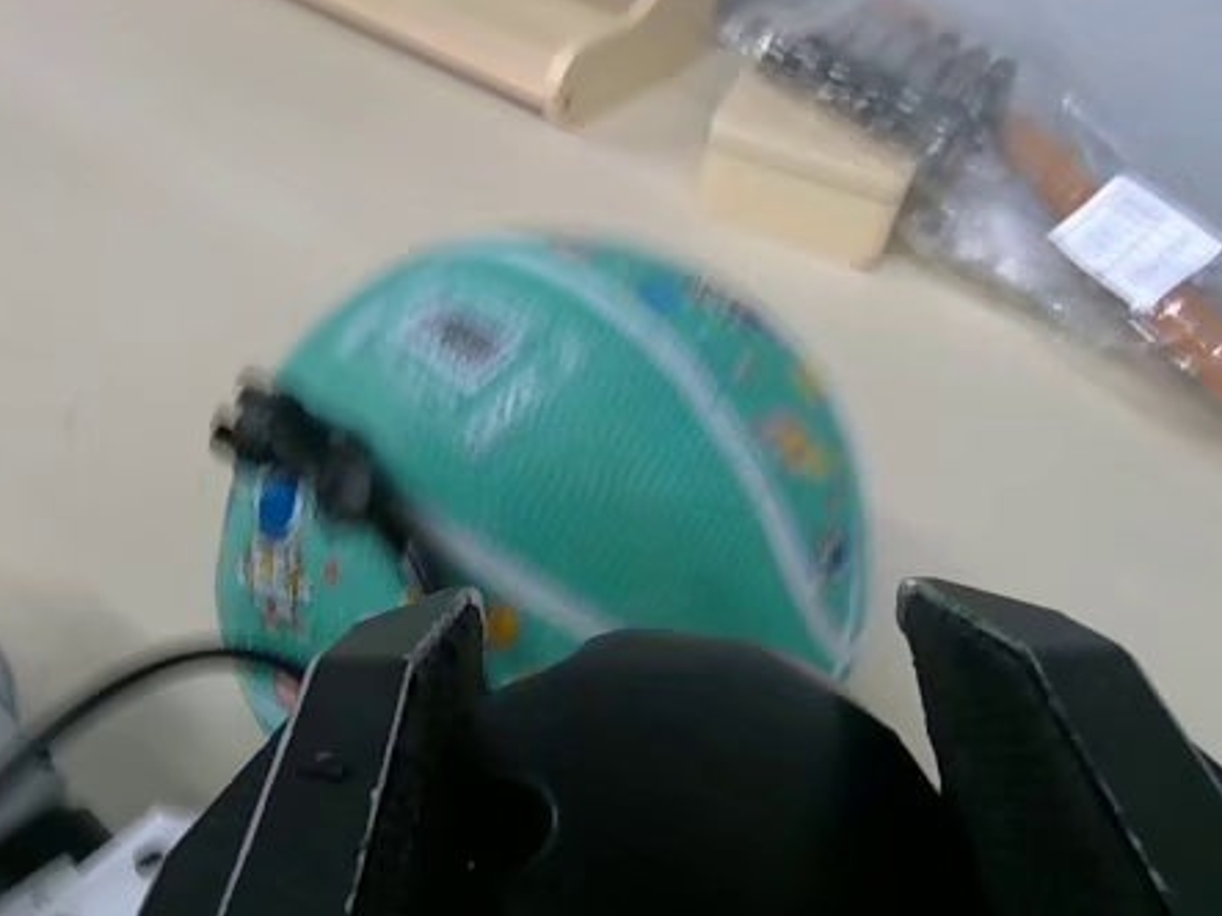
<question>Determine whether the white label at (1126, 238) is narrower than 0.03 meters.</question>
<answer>no</answer>
